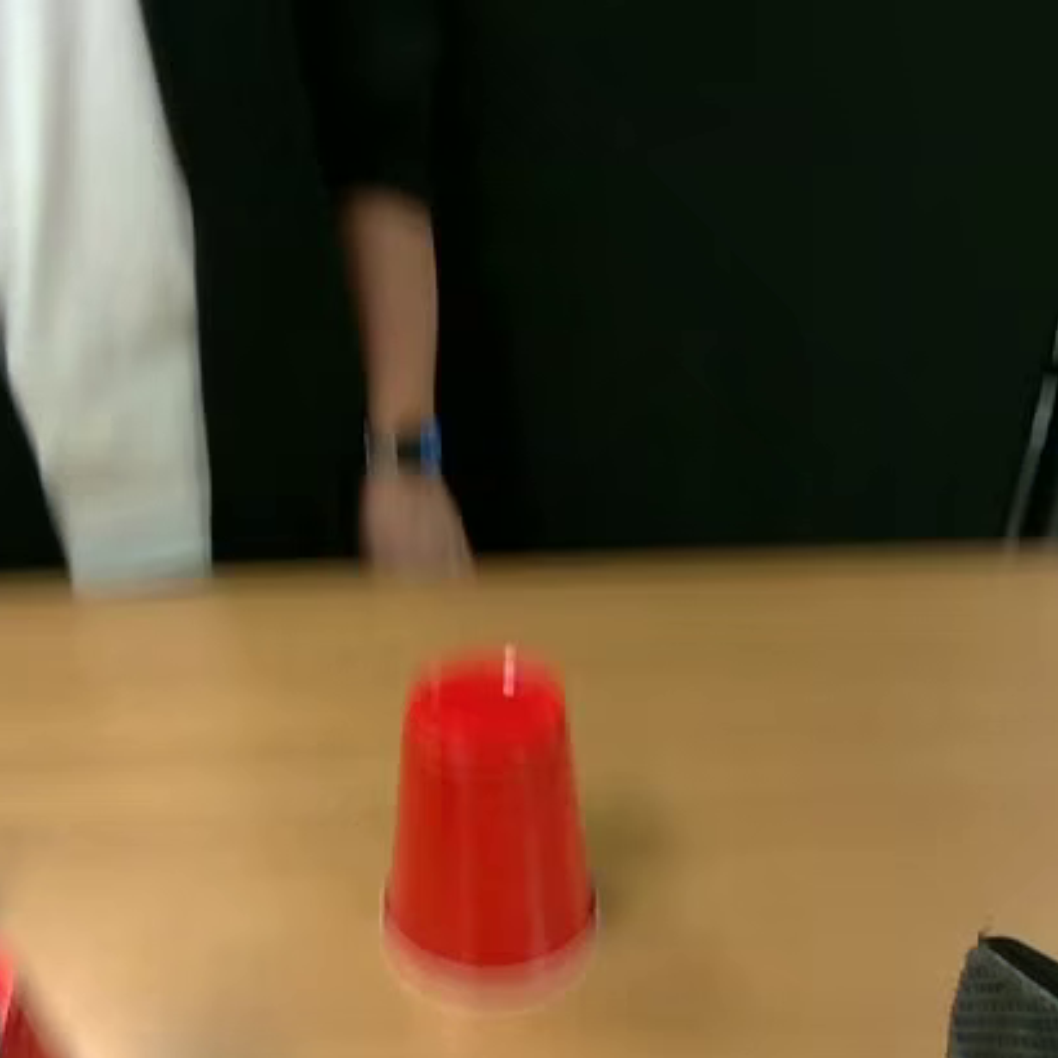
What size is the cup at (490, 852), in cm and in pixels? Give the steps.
True size ≈ 13.8 cm
Endpoints: (490, 656), (490, 992)
Size in pixels = 992 - 656 = 336 px
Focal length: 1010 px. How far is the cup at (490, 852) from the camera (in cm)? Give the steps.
Distance from the camera = focal length × true size / size in pixels = 1010 × 13.8 / 336 = 41.5 cm
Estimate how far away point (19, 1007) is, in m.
0.275
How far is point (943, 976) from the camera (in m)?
0.409
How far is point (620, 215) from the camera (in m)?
0.856
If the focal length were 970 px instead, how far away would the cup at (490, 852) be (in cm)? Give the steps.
Distance from the camera = focal length × true size / size in pixels = 970 × 13.8 / 336 = 39.8 cm
